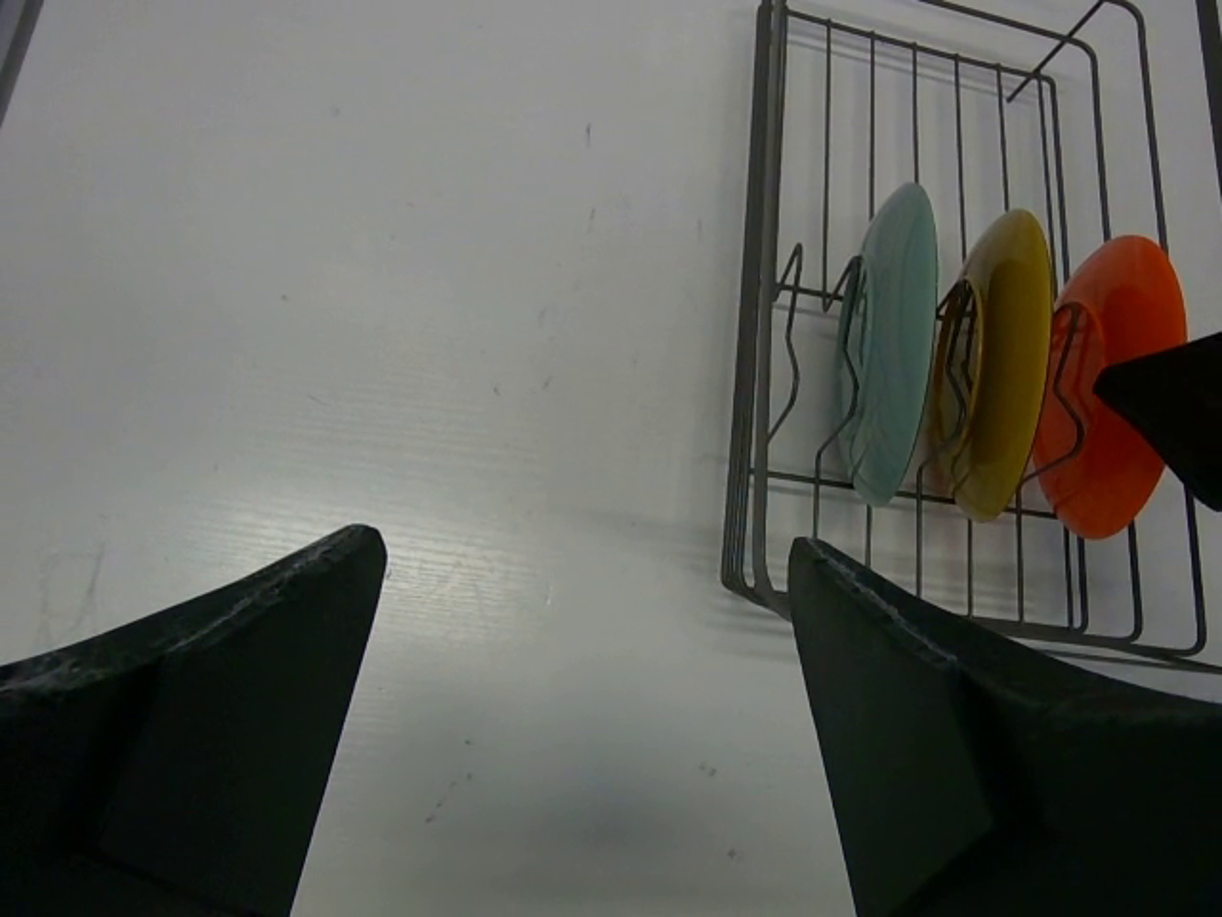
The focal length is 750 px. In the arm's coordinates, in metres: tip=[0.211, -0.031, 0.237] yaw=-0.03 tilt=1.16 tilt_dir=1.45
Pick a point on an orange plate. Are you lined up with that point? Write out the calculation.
Orange plate: pixel (1121, 304)
Going straight down, the gripper lands at: (502, 621)
Offset right in the image: about 0.263 m
Offset up in the image: about 0.139 m
Image right, in the arm's axes = (cos(yaw), sin(yaw)) = (cos(-0.03), sin(-0.03)) = (1.000, -0.030)
Image up, in the arm's axes = (-sin(yaw), cos(yaw)) = (0.030, 1.000)
Move = offset right * image right + offset up * image up = 0.263 * (1.000, -0.030) + 0.139 * (0.030, 1.000) = (0.267, 0.131) m
New position = tip + move = (0.211, -0.031) + (0.267, 0.131) = (0.478, 0.100) m
Distance to move = sqrt(0.267^2 + 0.131^2) = 0.297 m
Lined up (within 0.02 m)? 0.297 >= 0.02, so no
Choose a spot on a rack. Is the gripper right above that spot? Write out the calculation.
Rack: pixel (774, 295)
Going straight down, the gripper lands at: (502, 621)
Offset right in the image: about 0.147 m
Offset up in the image: about 0.190 m
Image right, in the arm's axes = (cos(yaw), sin(yaw)) = (cos(-0.03), sin(-0.03)) = (1.000, -0.030)
Image up, in the arm's axes = (-sin(yaw), cos(yaw)) = (0.030, 1.000)
Move = offset right * image right + offset up * image up = 0.147 * (1.000, -0.030) + 0.190 * (0.030, 1.000) = (0.153, 0.186) m
New position = tip + move = (0.211, -0.031) + (0.153, 0.186) = (0.364, 0.155) m
Distance to move = sqrt(0.153^2 + 0.186^2) = 0.241 m
Lined up (within 0.02 m)? 0.241 >= 0.02, so no
